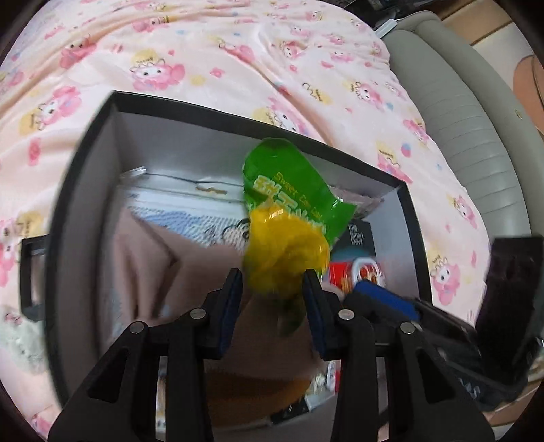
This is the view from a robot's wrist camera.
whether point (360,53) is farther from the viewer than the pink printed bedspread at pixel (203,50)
yes
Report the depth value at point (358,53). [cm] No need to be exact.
Roughly 50 cm.
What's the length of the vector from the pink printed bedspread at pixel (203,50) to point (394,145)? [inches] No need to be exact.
16 in or so.
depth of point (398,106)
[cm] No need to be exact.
42 cm.
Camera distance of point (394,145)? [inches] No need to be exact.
14 in or so.
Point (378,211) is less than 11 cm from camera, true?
no
